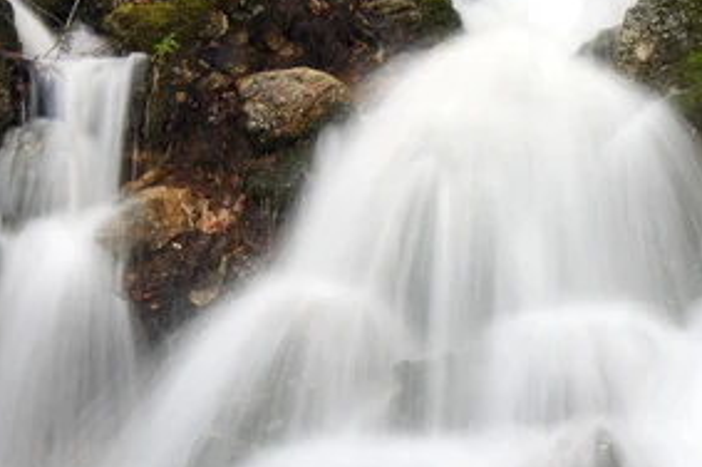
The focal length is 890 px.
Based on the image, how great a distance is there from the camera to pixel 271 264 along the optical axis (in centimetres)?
593

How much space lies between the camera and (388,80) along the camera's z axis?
266 inches

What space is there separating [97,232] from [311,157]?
1418 millimetres

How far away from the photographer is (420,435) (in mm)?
4777

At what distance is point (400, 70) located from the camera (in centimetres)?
687

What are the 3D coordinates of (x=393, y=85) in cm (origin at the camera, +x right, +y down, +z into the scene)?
(33, -112, 671)

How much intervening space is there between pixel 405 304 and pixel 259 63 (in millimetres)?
2214

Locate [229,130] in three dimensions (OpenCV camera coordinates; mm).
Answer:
(-806, -711, 6256)

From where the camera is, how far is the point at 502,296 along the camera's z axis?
5537mm

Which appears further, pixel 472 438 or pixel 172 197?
pixel 172 197

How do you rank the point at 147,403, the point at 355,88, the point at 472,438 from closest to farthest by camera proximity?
the point at 472,438 < the point at 147,403 < the point at 355,88

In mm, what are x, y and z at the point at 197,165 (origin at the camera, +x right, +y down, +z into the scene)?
(-1009, -469, 6221)

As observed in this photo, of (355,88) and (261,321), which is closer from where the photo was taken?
(261,321)

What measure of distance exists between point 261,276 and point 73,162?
1.52 m

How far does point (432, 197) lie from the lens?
5955mm

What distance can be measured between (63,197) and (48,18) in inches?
72.8

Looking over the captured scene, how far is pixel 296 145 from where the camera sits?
20.5 feet

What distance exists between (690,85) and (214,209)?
10.9 feet

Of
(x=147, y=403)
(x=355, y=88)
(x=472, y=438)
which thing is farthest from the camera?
(x=355, y=88)

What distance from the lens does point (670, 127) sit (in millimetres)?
5681

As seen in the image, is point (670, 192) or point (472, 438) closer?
point (472, 438)

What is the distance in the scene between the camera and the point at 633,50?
20.5 ft

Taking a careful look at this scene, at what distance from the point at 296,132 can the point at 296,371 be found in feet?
5.82
